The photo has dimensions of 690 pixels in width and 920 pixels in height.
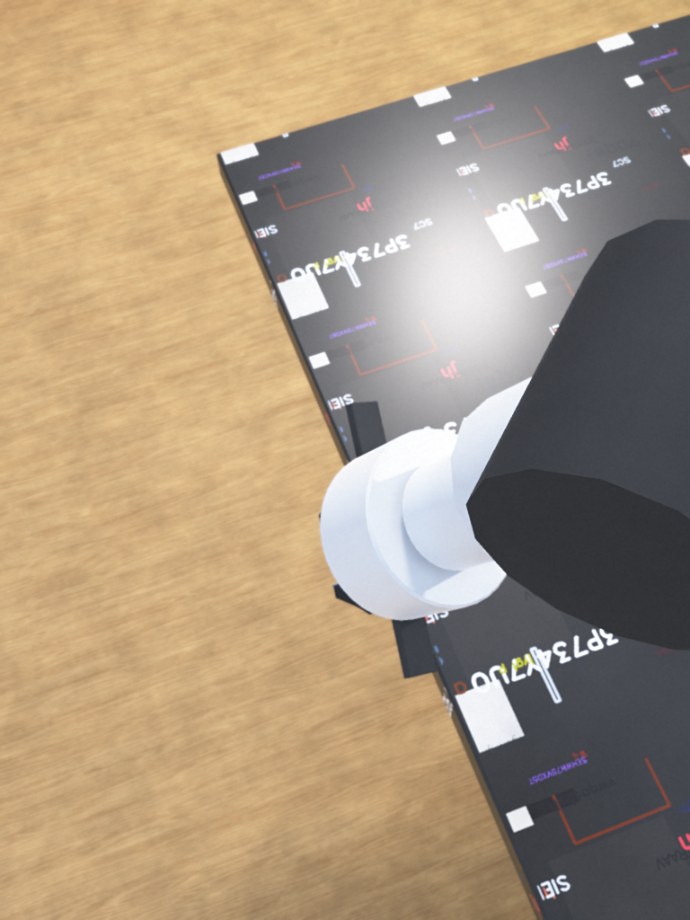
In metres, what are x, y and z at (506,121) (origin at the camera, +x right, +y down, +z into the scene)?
(0.133, -0.280, 0.882)

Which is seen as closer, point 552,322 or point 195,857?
point 552,322

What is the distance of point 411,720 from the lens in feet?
4.681

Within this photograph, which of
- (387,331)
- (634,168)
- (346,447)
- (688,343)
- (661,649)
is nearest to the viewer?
(688,343)

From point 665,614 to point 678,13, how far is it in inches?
81.83

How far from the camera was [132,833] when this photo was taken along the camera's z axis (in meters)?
1.371

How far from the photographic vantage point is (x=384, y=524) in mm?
438

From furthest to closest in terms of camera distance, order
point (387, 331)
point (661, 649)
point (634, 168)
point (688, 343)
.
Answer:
point (634, 168) > point (387, 331) > point (661, 649) > point (688, 343)

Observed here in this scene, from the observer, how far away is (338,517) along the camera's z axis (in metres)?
0.457

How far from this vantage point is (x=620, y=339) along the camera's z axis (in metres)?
0.320

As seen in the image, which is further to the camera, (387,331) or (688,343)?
(387,331)

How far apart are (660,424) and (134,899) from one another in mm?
1225

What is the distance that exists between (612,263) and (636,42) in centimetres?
66.5

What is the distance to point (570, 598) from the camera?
360mm

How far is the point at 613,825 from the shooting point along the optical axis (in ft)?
1.970

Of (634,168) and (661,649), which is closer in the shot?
(661,649)

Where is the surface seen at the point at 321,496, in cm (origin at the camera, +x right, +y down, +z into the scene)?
(-3.6, 5.5, 160.4)

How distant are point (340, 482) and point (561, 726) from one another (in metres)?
0.255

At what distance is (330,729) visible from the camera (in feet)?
4.680

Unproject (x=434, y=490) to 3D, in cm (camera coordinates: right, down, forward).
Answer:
(3.5, 1.2, 42.2)

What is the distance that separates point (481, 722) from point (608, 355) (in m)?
0.366

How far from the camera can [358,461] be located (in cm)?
46.9
